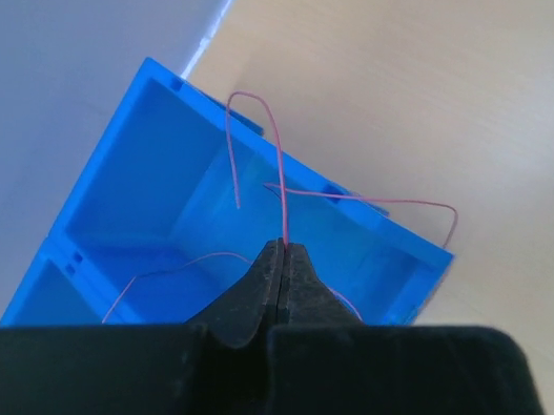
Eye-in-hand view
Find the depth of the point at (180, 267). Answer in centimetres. Approximately 36.2 cm
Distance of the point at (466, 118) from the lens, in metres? Approximately 0.293 m
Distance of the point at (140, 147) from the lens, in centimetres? Approximately 31.2 cm
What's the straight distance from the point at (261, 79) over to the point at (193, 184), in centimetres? Approximately 11.4 cm
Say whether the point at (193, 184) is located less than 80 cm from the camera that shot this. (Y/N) Y
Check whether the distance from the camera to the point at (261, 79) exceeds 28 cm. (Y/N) Y
